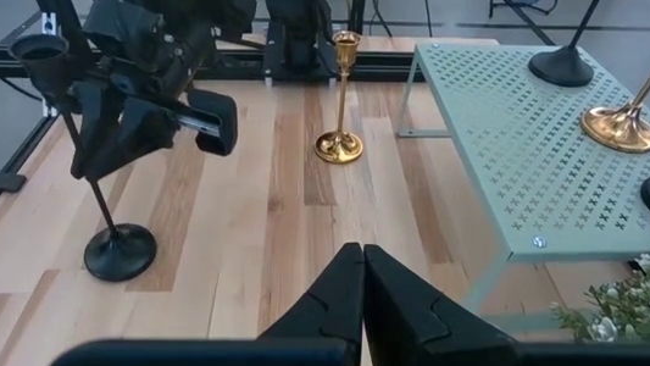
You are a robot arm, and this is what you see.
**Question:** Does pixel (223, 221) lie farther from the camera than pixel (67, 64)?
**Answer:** Yes

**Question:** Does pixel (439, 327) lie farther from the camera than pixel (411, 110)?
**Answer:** No

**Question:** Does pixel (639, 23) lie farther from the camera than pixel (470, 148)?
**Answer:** Yes

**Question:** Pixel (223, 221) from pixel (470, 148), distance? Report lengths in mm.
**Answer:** 276 mm

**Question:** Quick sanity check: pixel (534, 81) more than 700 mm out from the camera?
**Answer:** No

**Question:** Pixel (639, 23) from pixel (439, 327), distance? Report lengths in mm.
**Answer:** 3888 mm

